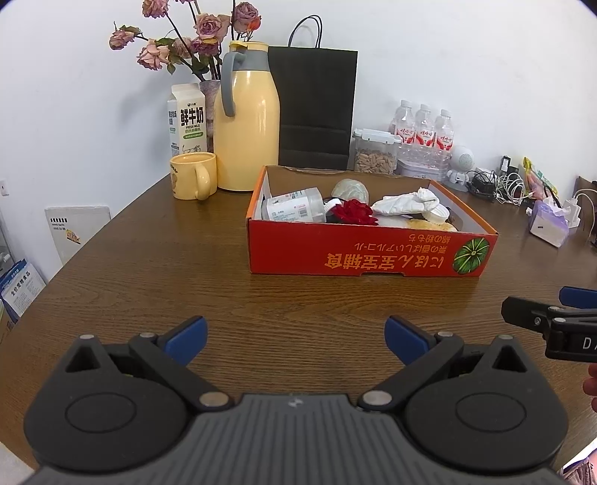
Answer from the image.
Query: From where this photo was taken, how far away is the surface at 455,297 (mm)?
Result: 300 millimetres
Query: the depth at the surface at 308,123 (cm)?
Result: 61.0 centimetres
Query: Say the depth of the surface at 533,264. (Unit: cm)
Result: 37.7 centimetres
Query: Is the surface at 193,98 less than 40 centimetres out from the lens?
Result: no
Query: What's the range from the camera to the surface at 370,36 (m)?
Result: 0.567 metres
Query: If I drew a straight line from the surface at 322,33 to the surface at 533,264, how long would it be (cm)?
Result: 72.9 centimetres
